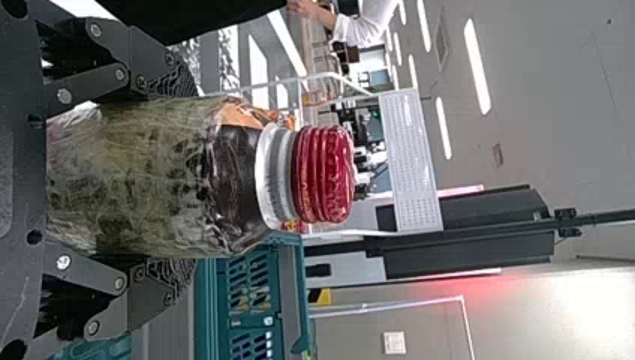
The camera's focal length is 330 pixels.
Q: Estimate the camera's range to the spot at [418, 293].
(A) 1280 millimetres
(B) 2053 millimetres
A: (B)
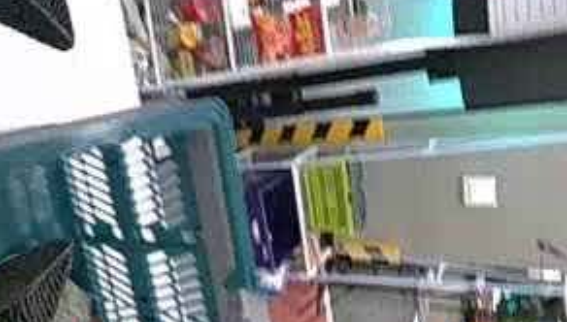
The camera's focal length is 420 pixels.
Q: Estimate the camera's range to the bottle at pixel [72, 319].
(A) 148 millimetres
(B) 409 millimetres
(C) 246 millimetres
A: (B)
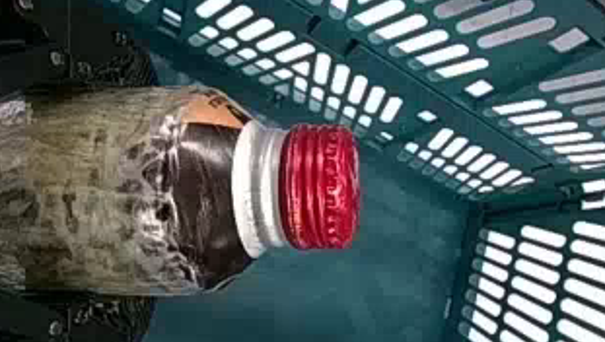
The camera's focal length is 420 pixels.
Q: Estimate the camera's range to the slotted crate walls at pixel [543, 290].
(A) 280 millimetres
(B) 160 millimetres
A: (A)
